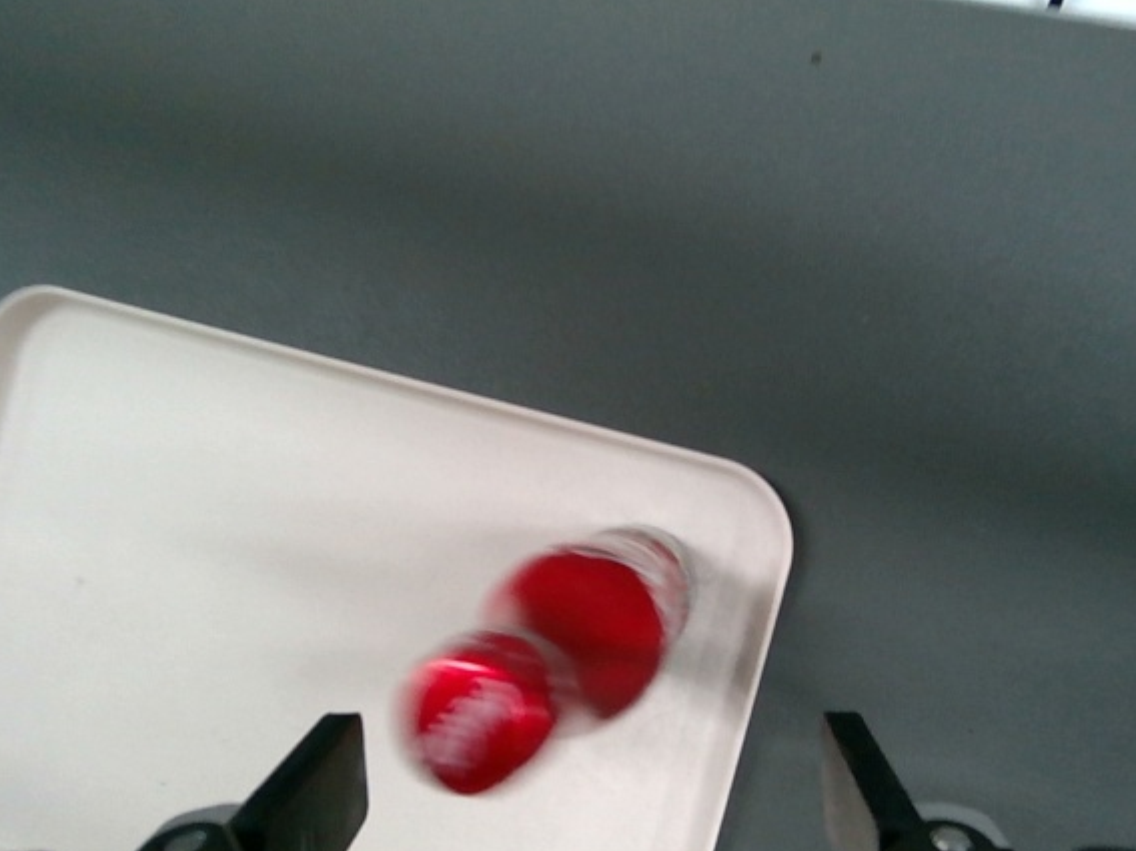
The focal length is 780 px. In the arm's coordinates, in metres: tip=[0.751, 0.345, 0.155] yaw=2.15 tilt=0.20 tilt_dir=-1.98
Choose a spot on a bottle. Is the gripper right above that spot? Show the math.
Bottle: at (580, 623)
Going straight down, the gripper lands at: (623, 661)
Gap right in the image ≈ -0.011 m
Gap up in the image ≈ 0.012 m
Image right, in the arm's axes = (cos(yaw), sin(yaw)) = (cos(2.15), sin(2.15)) = (-0.547, 0.837)
Image up, in the arm's axes = (-sin(yaw), cos(yaw)) = (-0.837, -0.547)
Move = gap right × image right + gap up × image up = -0.011 × (-0.547, 0.837) + 0.012 × (-0.837, -0.547) = (-0.004, -0.016) m
Target = tip + move = (0.751, 0.345) + (-0.004, -0.016) = (0.747, 0.329) m
Distance to move = √((-0.004)² + (-0.016)²) = 0.016 m
Lined up (within 0.02 m)? 0.016 < 0.02, so yes
